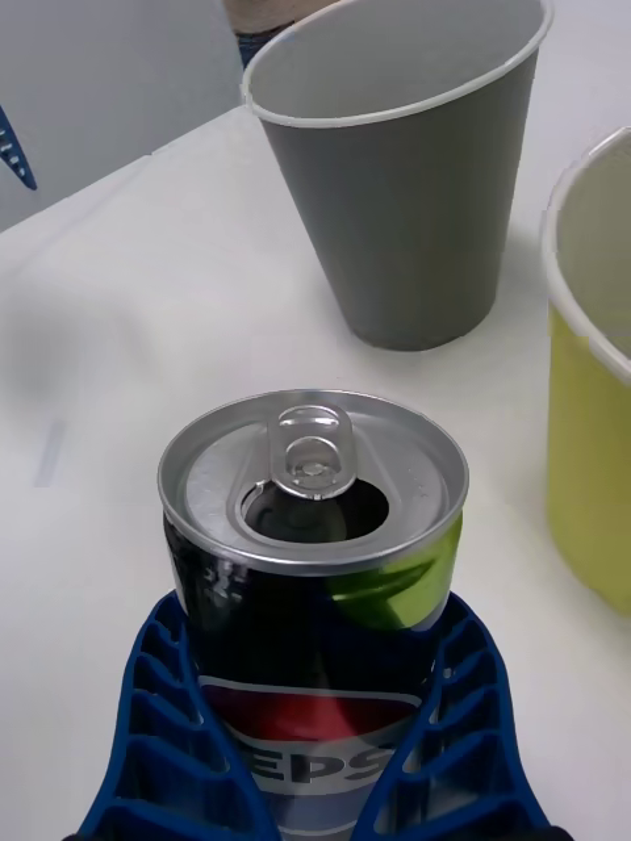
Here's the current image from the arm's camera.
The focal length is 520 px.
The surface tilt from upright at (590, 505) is 9°.
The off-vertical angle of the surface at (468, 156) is 7°.
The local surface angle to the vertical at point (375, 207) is 10°.
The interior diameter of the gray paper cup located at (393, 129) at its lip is 0.188 m.
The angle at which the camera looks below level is 52°.
